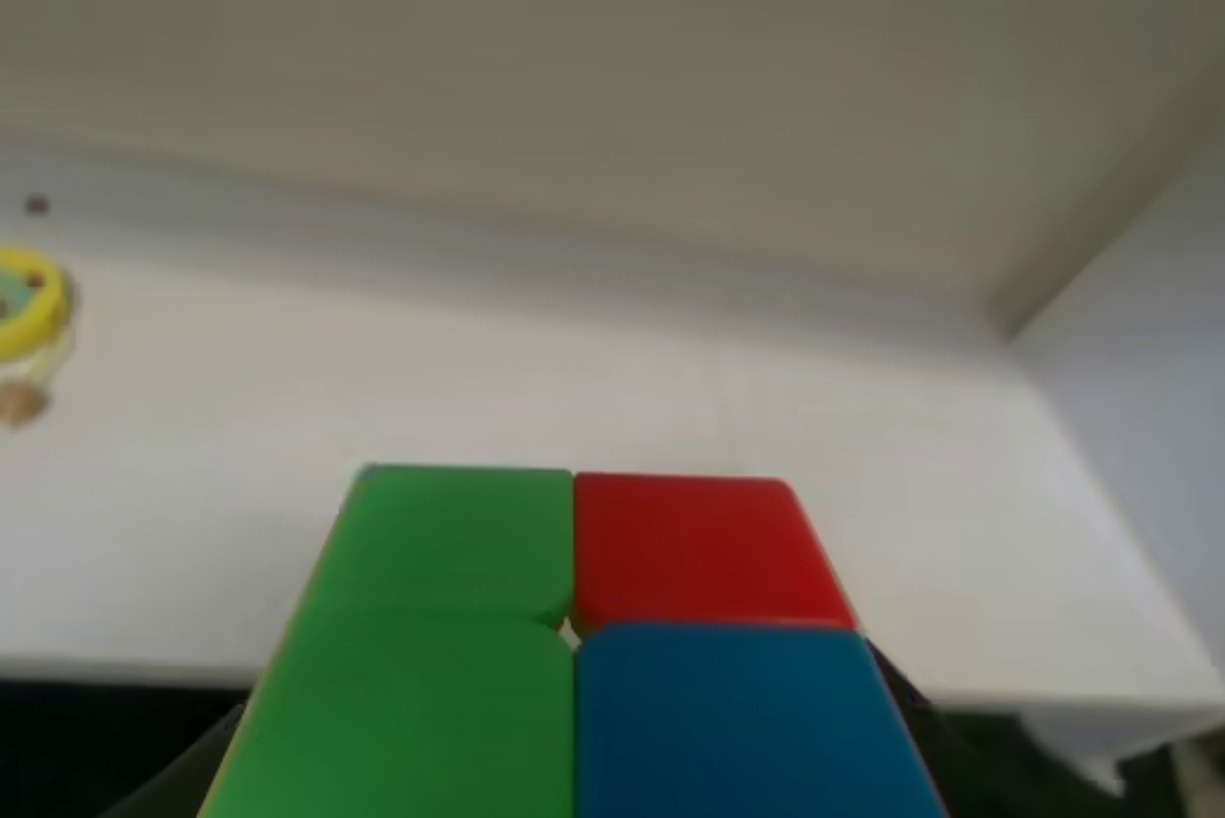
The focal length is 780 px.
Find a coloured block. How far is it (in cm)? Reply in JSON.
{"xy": [742, 733], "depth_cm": 6.3}
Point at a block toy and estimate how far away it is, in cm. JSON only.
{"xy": [437, 729], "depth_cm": 6.4}
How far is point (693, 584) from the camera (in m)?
0.08
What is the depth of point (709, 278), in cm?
35.5
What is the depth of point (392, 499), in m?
0.09
